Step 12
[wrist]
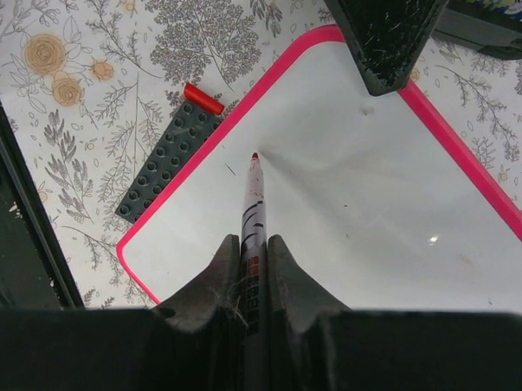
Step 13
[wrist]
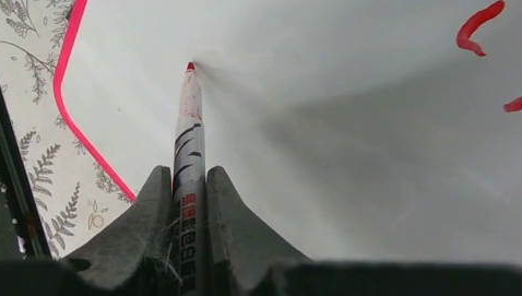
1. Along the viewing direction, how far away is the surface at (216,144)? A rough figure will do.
0.21 m
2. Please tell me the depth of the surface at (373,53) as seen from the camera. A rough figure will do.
0.16 m
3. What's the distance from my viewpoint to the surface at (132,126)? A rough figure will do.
0.24 m
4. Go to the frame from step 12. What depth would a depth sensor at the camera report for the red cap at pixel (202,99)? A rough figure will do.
0.35 m
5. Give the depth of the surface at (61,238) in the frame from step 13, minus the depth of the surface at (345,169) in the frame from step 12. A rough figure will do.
0.11 m
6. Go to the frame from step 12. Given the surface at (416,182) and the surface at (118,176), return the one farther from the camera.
the surface at (118,176)
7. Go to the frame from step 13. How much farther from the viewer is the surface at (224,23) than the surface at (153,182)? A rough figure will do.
0.05 m
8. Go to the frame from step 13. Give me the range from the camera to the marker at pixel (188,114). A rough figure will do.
0.16 m
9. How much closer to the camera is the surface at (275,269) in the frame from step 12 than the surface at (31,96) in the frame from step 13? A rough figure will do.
0.20 m
